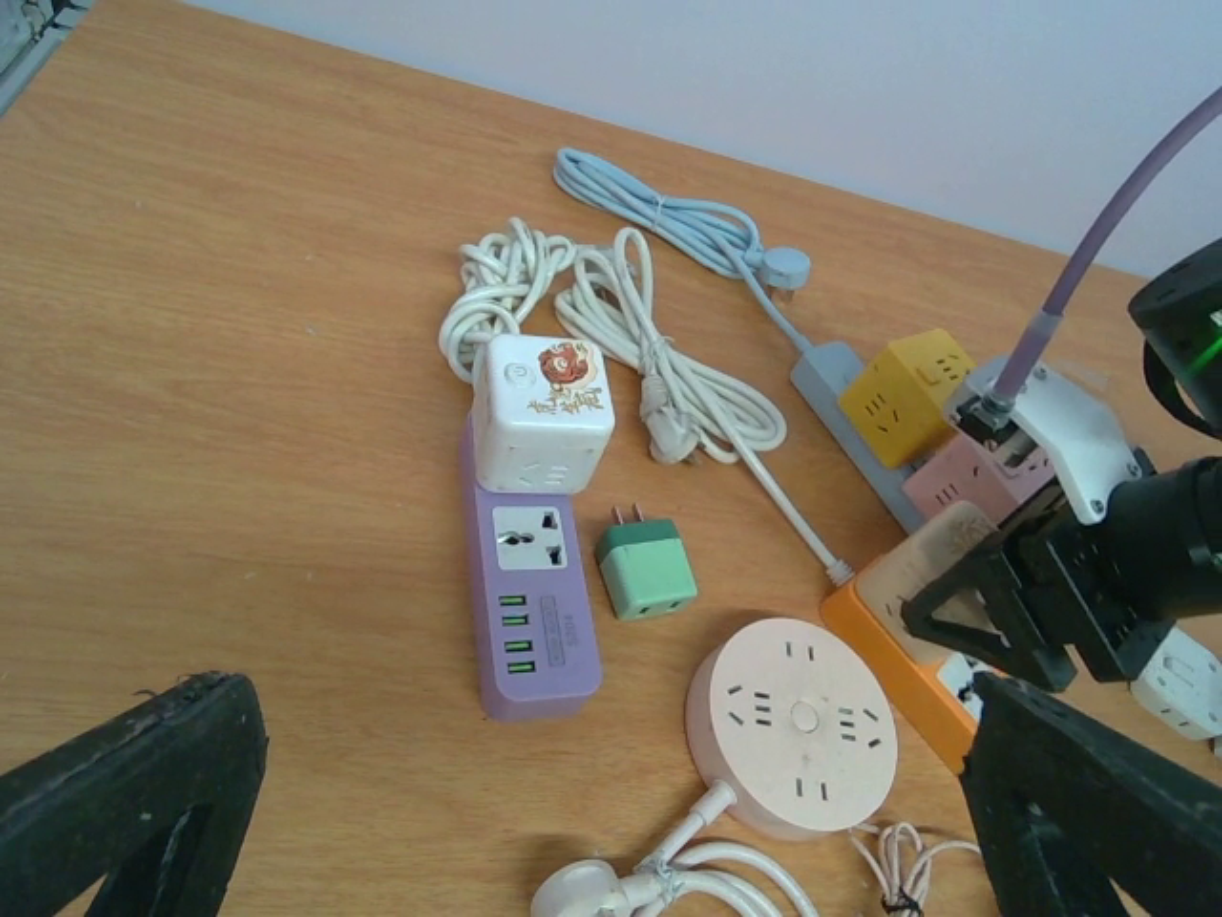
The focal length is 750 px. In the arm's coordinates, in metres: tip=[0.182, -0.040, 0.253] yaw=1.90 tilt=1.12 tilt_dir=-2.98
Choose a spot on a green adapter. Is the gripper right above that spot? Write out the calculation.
Green adapter: pixel (642, 558)
Going straight down, the gripper lands at: (401, 907)
Gap right in the picture ~ 0.091 m
Gap up in the picture ~ 0.155 m
Picture right, in the arm's axes = (cos(yaw), sin(yaw)) = (cos(1.90), sin(1.90)) = (-0.323, 0.946)
Picture up, in the arm's axes = (-sin(yaw), cos(yaw)) = (-0.946, -0.323)
Move = gap right * picture right + gap up * picture up = 0.091 * (-0.323, 0.946) + 0.155 * (-0.946, -0.323) = (-0.176, 0.036) m
Goal = tip + move = (0.182, -0.040) + (-0.176, 0.036) = (0.006, -0.004) m
Distance to move = sqrt((-0.176)**2 + 0.036**2) = 0.180 m
Lined up (within 0.02 m)? 0.180 >= 0.02, so no
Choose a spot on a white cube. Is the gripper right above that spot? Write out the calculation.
White cube: pixel (541, 411)
Going straight down, the gripper lands at: (401, 907)
Gap right in the picture ~ 0.020 m
Gap up in the picture ~ 0.182 m
Picture right, in the arm's axes = (cos(yaw), sin(yaw)) = (cos(1.90), sin(1.90)) = (-0.323, 0.946)
Picture up, in the arm's axes = (-sin(yaw), cos(yaw)) = (-0.946, -0.323)
Move = gap right * picture right + gap up * picture up = 0.020 * (-0.323, 0.946) + 0.182 * (-0.946, -0.323) = (-0.179, -0.040) m
Goal = tip + move = (0.182, -0.040) + (-0.179, -0.040) = (0.003, -0.080) m
Distance to move = sqrt((-0.179)**2 + (-0.040)**2) = 0.183 m
Lined up (within 0.02 m)? 0.183 >= 0.02, so no
